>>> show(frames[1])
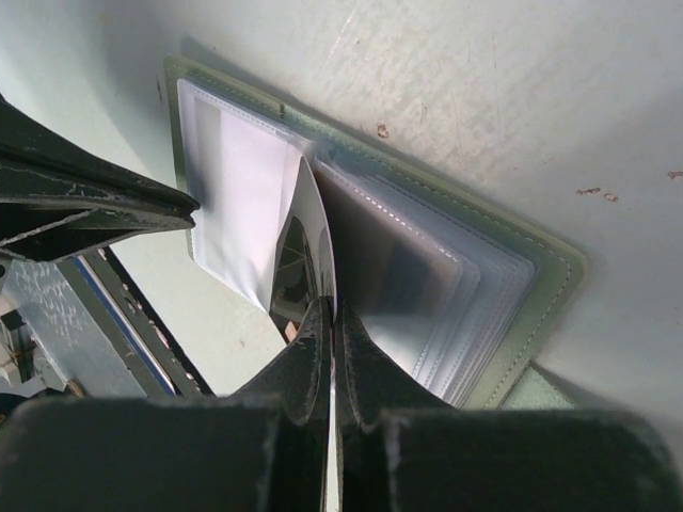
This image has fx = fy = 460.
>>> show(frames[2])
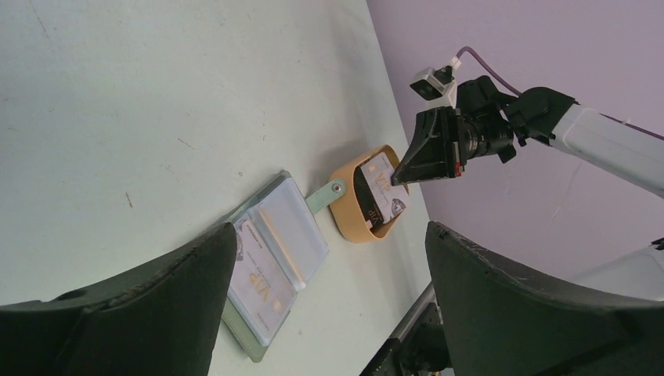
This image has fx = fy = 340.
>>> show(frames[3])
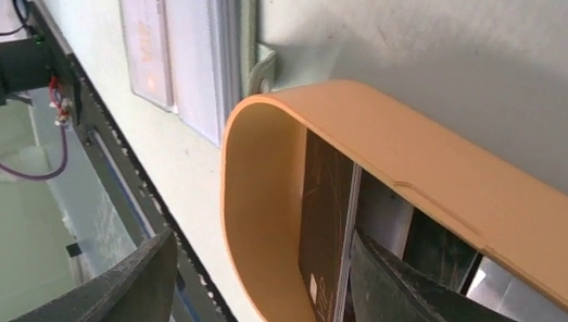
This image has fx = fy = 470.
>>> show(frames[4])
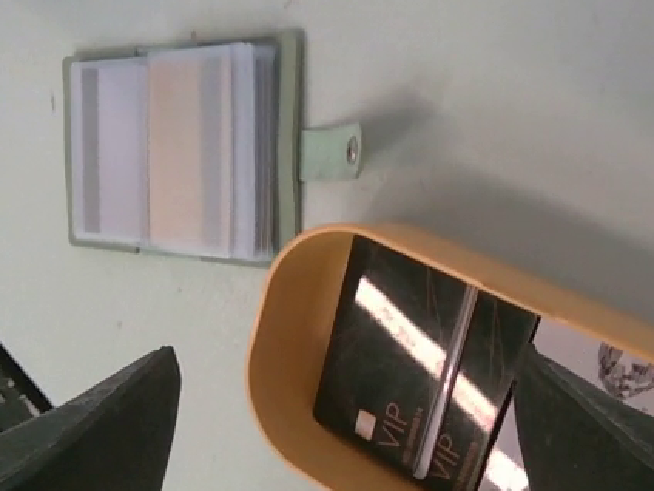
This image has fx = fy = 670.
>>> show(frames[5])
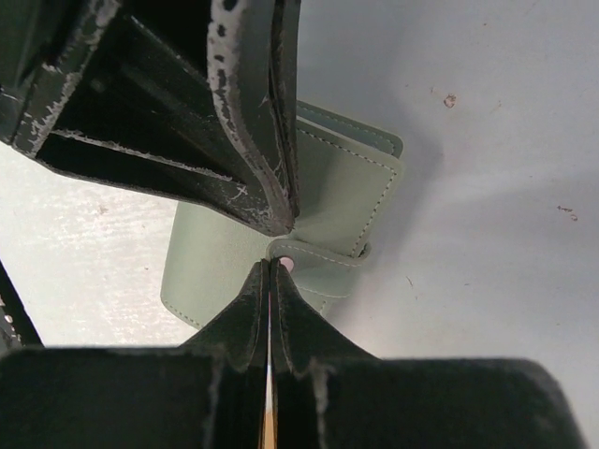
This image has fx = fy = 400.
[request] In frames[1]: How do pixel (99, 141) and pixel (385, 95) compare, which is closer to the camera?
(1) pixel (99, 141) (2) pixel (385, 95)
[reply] (2)
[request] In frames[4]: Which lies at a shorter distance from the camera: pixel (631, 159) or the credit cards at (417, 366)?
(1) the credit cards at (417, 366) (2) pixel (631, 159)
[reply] (2)
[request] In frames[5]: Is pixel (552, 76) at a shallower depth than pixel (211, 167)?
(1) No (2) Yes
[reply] (1)
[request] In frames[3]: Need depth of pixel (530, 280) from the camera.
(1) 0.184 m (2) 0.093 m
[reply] (2)
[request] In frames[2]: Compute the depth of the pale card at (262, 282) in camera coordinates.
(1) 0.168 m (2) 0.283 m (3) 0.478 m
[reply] (2)
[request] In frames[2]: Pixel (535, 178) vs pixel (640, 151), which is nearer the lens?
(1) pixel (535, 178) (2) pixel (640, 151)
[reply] (2)
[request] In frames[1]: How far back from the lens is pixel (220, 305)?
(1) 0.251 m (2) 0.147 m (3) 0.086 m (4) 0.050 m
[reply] (1)
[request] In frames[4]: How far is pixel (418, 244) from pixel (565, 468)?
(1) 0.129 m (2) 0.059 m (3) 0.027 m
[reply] (1)
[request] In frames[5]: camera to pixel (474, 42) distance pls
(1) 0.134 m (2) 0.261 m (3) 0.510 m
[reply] (1)
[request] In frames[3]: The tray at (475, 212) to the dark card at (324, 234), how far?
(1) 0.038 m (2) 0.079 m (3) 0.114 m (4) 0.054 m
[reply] (2)
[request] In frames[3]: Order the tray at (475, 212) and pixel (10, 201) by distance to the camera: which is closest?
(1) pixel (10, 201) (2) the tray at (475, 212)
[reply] (2)
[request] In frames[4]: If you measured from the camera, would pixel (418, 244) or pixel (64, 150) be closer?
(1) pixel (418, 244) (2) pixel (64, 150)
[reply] (1)
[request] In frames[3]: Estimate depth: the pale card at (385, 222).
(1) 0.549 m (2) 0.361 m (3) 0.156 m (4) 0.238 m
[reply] (3)
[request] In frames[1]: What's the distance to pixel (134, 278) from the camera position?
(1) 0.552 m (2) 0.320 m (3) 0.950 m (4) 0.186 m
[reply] (2)
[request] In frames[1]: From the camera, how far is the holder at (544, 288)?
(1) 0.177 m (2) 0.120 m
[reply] (2)
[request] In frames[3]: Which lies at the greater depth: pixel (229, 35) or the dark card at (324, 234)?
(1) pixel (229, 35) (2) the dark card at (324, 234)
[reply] (1)
